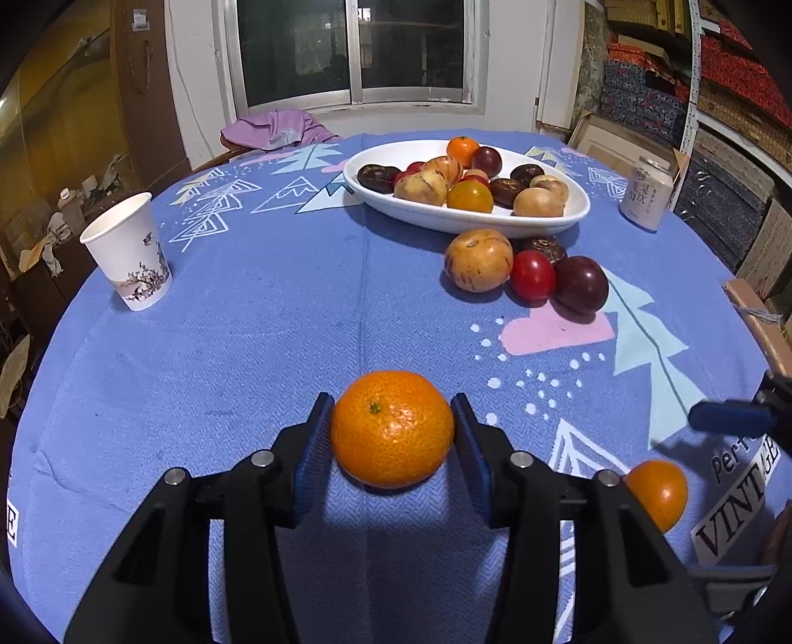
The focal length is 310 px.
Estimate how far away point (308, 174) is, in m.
0.362
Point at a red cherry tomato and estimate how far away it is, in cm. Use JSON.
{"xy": [532, 273], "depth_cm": 17.4}
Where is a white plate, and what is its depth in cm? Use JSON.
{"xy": [438, 218], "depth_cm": 20.4}
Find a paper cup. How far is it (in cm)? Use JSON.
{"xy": [133, 271], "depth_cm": 17.3}
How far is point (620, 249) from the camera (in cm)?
24.5
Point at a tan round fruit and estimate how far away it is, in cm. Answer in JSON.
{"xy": [479, 258], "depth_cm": 17.0}
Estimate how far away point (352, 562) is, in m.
0.093
